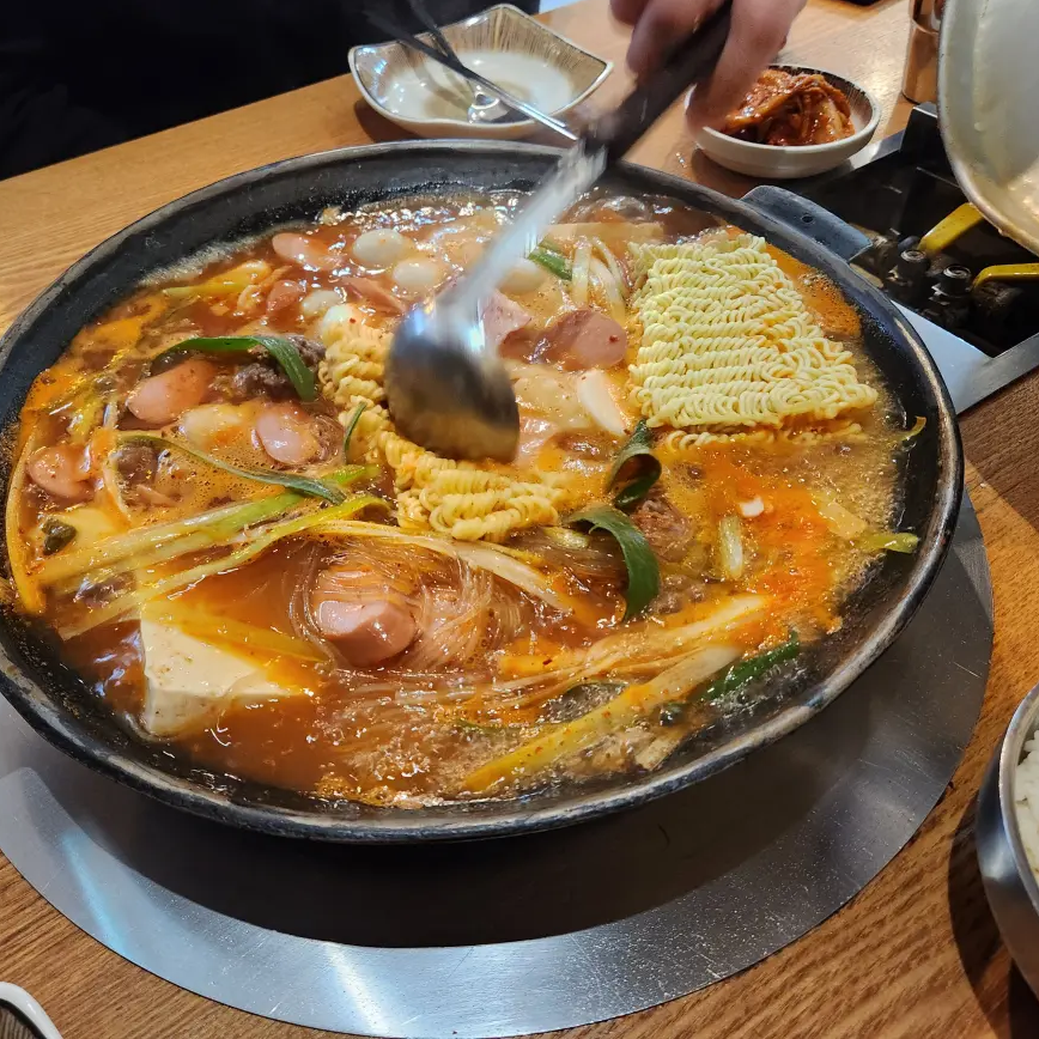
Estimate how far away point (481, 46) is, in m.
0.536
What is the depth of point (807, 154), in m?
0.502
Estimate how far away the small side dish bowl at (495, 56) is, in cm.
55.3
